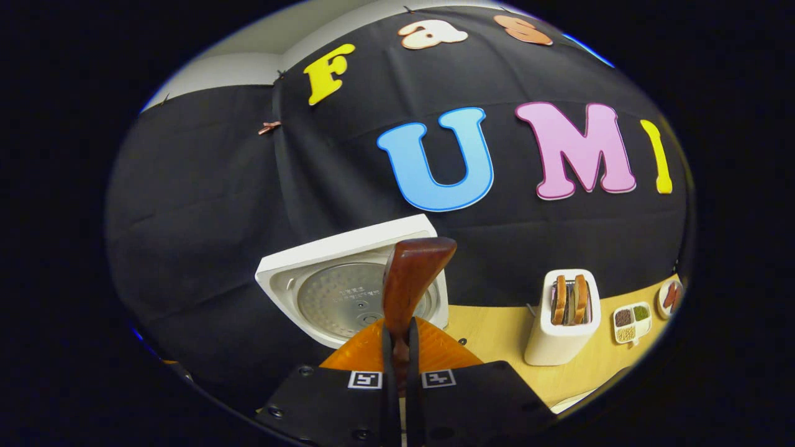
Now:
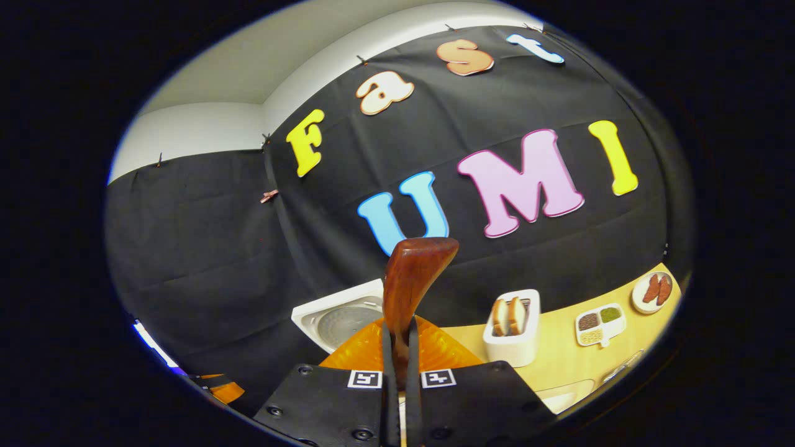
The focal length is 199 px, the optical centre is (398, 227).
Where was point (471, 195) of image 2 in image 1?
[528, 144]
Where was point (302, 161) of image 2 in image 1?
[318, 89]
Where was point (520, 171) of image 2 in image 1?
[584, 134]
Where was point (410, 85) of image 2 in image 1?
[463, 33]
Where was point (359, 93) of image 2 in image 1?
[401, 32]
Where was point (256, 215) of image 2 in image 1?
[250, 148]
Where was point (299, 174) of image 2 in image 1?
[311, 102]
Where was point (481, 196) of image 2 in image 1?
[539, 147]
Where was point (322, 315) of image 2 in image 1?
[307, 274]
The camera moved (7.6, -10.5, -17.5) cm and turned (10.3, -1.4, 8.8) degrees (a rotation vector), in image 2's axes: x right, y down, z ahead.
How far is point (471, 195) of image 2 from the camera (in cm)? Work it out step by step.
Same point in image 1: (528, 144)
Lens distortion: too large to triangulate
Estimated depth ≈ 60.1 cm
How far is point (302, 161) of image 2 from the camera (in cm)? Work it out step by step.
Same point in image 1: (318, 89)
Lens distortion: too large to triangulate
Estimated depth ≈ 84.1 cm
